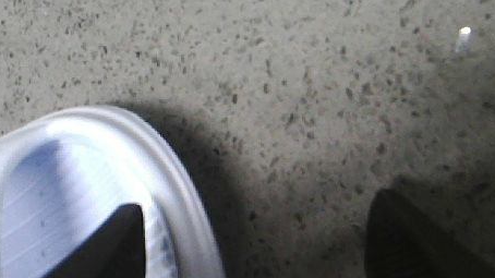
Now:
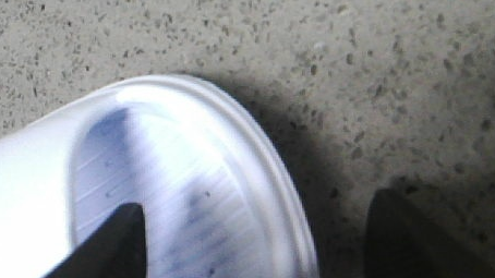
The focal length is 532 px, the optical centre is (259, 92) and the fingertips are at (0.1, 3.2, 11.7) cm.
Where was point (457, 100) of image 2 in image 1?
[357, 126]
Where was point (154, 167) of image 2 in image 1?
[84, 195]
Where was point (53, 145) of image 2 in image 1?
out of view
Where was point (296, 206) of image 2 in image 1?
[205, 232]
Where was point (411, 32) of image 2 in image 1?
[319, 63]
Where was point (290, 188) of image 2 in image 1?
[201, 214]
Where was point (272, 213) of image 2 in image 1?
[184, 238]
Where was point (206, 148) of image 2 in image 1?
[130, 177]
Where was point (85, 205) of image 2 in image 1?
[21, 234]
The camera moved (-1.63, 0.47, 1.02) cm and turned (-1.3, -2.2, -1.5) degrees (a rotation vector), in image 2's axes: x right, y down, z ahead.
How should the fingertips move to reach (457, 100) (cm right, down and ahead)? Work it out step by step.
In image 1: (357, 126)
Lens distortion: small
Corrected for the turn = (357, 126) rotated by (1.3, 2.2, 1.5) degrees = (377, 117)
Shift in x = 377 - 457 = -80 px
Pixels from centre = 377 - 259 = 118 px
Depth = (focal length * move right - pixels from centre * move ahead) / shift = (532 * (-1.63) - 118 * 1.02) / (-80) = (-867.16 - 120.36) / (-80) = -987.52 / (-80) = 12.3 cm
Right of the camera = (x - centre x) * depth / focal length = (457 - 259) * 12.3 / 532 = 4.6 cm
Down from the camera = (y - centre y) * depth / focal length = (100 - 92) * 12.3 / 532 = 0.2 cm
From the fingertips = (right, down, depth) - fingertips = (4.6, 0.2, 12.3) - (0.1, 3.2, 11.7) = (4.5, -3.0, 0.6) cm
Between the fingers? no
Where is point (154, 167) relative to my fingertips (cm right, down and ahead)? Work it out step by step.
In image 1: (84, 195)
Lens distortion: small
Corrected for the turn = (84, 195) rotated by (1.3, 2.2, 1.5) degrees = (105, 177)
Shift in x = 105 - 154 = -49 px
Pixels from centre = 105 - 259 = -154 px
Depth = (focal length * move right - pixels from centre * move ahead) / shift = (532 * (-1.63) - (-154) * 1.02) / (-49) = (-867.16 - (-157.08)) / (-49) = -710.08 / (-49) = 14.5 cm
Right of the camera = (x - centre x) * depth / focal length = (154 - 259) * 14.5 / 532 = -2.9 cm
Down from the camera = (y - centre y) * depth / focal length = (167 - 92) * 14.5 / 532 = 2.0 cm
From the fingertips = (right, down, depth) - fingertips = (-2.9, 2.0, 14.5) - (0.1, 3.2, 11.7) = (-3.0, -1.2, 2.8) cm
Between the fingers? no
